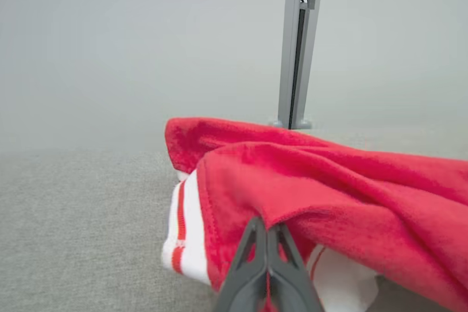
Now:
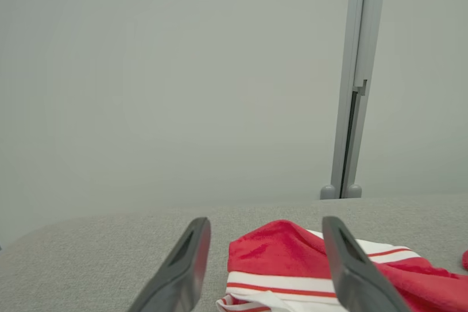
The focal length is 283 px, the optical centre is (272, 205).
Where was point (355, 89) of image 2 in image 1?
[302, 5]
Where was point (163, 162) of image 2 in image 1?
[70, 93]
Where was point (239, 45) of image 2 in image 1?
out of view
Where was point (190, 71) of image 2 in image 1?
out of view
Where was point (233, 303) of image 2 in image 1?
moved
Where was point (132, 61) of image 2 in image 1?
out of view
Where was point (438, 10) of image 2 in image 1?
out of view
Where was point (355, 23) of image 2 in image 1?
out of view
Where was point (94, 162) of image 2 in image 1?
out of view
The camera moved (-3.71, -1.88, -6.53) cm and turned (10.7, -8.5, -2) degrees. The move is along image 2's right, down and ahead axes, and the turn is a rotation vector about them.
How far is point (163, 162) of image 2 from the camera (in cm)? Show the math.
Match in image 1: (70, 93)
Lens distortion: too large to triangulate
Depth: about 70.9 cm
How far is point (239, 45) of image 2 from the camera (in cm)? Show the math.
Match in image 1: out of view, so can't triangulate
Depth: about 59.4 cm
